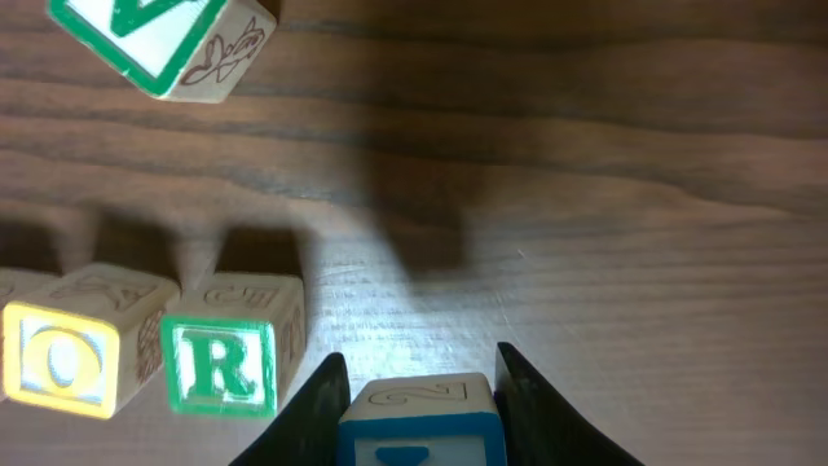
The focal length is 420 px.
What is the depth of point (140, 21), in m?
0.088
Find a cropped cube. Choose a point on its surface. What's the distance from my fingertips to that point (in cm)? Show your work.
Where the fingertips would meet: at (408, 385), depth ≈ 9.5 cm
Cropped cube: at (234, 328), depth ≈ 10.7 cm
Ahead = object depth - fingertip depth = 10.7 - 9.5 = 1.2 cm
Right of the fingertips ≈ -4.5 cm
Down from the fingertips ≈ -1.0 cm
Distance = √(ahead² + right² + down²) = √(1.2² + (-4.5)² + (-1.0)²) = 4.8 cm
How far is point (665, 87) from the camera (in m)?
0.118
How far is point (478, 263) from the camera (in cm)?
13.3
